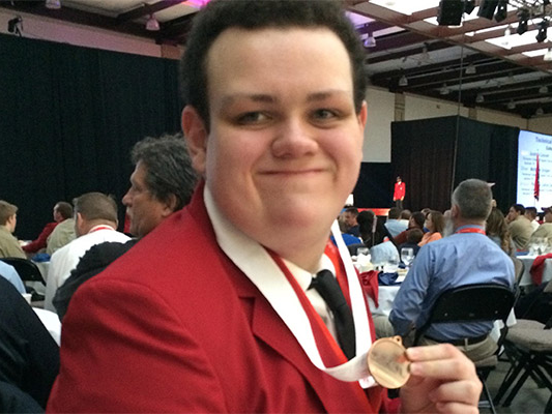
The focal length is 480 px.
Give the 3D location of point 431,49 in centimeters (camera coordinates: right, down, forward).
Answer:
(358, -363, 1090)

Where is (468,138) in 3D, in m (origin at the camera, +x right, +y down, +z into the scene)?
(5.36, -1.91, 13.15)

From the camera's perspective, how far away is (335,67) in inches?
28.3

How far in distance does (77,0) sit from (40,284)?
227 inches

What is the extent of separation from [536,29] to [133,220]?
948 centimetres

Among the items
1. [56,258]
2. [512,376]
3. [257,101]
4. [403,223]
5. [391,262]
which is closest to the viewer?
[257,101]

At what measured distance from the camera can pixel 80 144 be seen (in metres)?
8.04

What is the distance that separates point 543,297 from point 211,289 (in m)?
4.54

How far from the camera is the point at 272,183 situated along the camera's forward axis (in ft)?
2.31

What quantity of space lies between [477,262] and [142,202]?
2.00 m

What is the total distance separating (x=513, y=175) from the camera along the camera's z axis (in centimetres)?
1452

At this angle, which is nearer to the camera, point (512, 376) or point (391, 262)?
point (512, 376)

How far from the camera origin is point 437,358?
2.47ft

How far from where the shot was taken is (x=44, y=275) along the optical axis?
4.71 metres

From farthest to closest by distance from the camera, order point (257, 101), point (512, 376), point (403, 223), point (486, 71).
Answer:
point (486, 71) > point (403, 223) > point (512, 376) > point (257, 101)

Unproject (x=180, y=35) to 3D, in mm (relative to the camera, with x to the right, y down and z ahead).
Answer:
(-1922, -3459, 9655)

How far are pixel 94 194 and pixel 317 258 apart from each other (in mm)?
2571

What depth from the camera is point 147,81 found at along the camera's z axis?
341 inches

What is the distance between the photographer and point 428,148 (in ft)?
43.0

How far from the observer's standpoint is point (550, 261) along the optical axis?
4909 millimetres

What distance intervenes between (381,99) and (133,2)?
8.05m

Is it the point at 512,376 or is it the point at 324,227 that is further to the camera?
the point at 512,376

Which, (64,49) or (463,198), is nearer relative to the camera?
(463,198)
